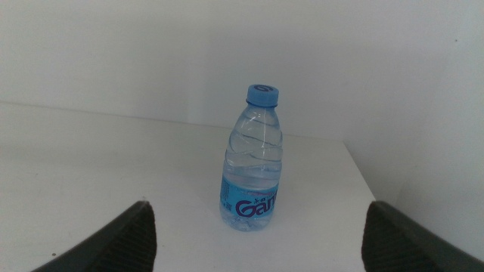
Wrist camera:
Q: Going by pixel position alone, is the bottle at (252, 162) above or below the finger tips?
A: The bottle at (252, 162) appears above the finger tips in the image.
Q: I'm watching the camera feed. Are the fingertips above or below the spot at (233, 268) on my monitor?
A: The fingertips appear above the spot at (233, 268) in the picture.
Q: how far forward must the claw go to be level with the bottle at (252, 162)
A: It's 22.3 cm.
